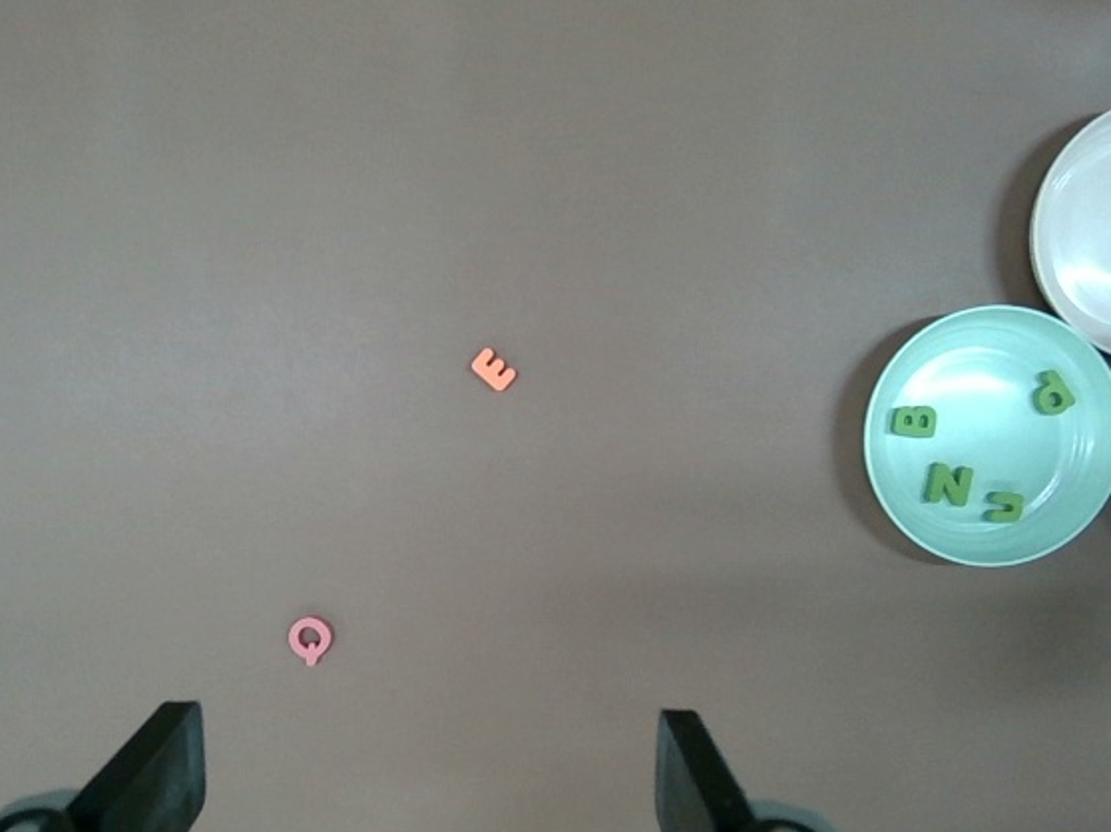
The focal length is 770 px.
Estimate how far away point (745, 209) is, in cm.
59.9
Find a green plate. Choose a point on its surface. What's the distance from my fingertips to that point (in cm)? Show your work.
Where the fingertips would meet: pixel (431, 746), depth ≈ 16.4 cm
Green plate: pixel (988, 411), depth ≈ 60.0 cm
Forward = object depth - fingertip depth = 60.0 - 16.4 = 43.6 cm
Right of the fingertips ≈ 40.9 cm
Down from the fingertips ≈ -9.6 cm
Straight-line distance = √(forward² + right² + down²) = √(43.6² + 40.9² + (-9.6)²) = 60.5 cm
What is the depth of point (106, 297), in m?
0.606
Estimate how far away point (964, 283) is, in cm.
60.1
